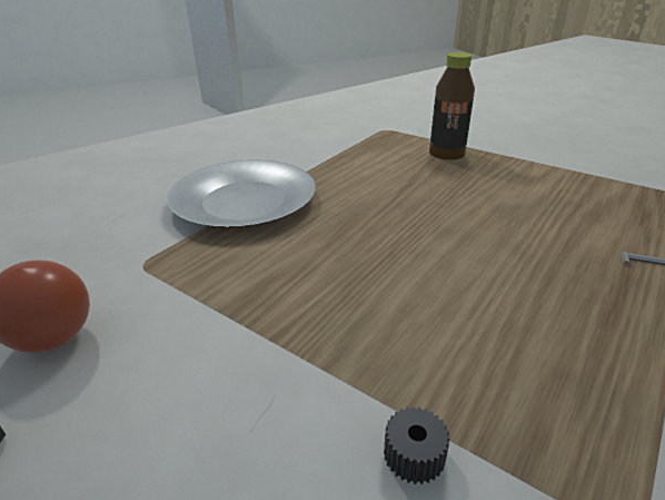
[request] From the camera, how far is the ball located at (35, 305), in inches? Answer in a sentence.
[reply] The camera sees the ball located at (35, 305) at a depth of 12.4 inches.
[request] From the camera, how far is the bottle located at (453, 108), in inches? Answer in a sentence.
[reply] The camera sees the bottle located at (453, 108) at a depth of 23.5 inches.
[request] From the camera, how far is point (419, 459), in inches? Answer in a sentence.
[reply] The camera sees point (419, 459) at a depth of 9.9 inches.
